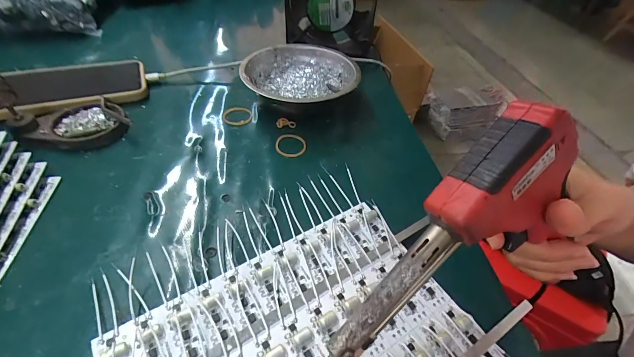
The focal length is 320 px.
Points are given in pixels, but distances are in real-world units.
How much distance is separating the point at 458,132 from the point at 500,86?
29.6cm

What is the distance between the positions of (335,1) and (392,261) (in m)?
0.33

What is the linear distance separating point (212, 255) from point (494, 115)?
1567 millimetres

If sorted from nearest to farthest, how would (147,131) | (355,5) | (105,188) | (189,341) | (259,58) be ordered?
(189,341) < (105,188) < (147,131) < (259,58) < (355,5)

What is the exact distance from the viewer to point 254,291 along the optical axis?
0.681 feet

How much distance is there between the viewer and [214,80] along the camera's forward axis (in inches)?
16.71

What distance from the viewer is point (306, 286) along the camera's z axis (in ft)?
0.70

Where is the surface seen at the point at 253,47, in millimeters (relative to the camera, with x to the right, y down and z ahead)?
(-155, -320, 787)

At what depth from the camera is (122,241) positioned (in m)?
0.23

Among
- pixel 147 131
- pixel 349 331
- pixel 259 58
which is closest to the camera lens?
pixel 349 331

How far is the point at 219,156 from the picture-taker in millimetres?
303

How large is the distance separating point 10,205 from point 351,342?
0.27m

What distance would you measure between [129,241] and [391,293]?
0.19 metres

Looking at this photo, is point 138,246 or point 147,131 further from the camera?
point 147,131

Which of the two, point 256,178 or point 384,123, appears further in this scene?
point 384,123

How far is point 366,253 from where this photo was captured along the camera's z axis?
0.753 ft

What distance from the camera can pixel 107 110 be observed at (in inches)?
12.98

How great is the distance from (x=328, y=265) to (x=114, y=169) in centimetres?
21.0

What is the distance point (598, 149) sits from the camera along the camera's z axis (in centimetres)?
152.4

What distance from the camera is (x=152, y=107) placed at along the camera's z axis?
36.3 centimetres

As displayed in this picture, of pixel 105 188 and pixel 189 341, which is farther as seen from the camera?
pixel 105 188

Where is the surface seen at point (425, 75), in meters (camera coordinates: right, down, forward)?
(0.338, -0.322, 1.000)

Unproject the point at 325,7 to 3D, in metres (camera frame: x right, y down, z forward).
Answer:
(0.011, -0.232, 0.437)
